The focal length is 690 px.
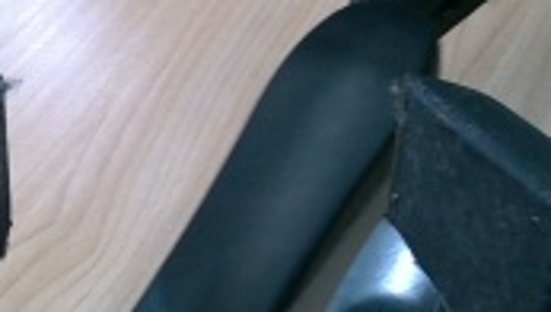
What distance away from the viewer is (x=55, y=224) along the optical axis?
0.277 metres

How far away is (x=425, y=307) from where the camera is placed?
8.74 inches

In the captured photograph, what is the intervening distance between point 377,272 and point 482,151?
6.21 inches

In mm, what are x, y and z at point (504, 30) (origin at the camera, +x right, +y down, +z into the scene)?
(91, -52, 301)

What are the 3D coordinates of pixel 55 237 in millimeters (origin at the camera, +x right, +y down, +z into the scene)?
(-89, 33, 274)

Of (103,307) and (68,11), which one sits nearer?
(103,307)

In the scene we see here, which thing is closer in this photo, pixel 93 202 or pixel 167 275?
pixel 167 275

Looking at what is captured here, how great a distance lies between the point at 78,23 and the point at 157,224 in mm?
141

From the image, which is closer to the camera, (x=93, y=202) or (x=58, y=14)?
(x=93, y=202)

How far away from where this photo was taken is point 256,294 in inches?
5.54

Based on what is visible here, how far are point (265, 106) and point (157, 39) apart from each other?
185 mm

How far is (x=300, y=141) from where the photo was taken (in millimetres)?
152

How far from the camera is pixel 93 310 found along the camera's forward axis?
251 mm

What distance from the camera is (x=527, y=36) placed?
0.977 ft

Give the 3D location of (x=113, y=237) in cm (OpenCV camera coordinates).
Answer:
(-6.4, 3.2, 26.9)

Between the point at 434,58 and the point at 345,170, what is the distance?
0.042 meters

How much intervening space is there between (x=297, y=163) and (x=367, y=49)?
0.034 m

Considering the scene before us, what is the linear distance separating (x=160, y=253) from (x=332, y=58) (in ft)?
0.420

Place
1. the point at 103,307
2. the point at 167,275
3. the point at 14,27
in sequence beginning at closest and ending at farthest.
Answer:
1. the point at 167,275
2. the point at 103,307
3. the point at 14,27

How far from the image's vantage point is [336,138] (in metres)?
0.150

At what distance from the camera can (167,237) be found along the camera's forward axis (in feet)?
0.873

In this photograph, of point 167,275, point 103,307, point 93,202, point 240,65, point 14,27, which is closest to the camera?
point 167,275

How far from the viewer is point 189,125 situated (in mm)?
298
